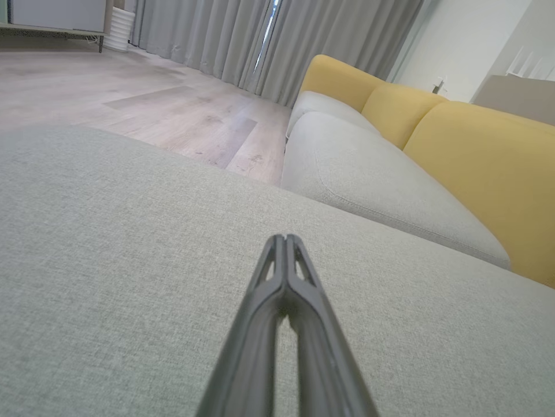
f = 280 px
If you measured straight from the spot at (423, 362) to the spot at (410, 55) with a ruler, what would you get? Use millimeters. 3322
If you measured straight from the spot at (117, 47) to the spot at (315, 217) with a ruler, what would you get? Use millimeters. 3179
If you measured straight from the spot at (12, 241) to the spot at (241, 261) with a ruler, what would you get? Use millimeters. 157
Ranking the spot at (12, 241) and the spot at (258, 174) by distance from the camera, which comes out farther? spot at (258, 174)
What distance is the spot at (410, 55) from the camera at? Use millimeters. 2824
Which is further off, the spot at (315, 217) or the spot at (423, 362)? spot at (315, 217)
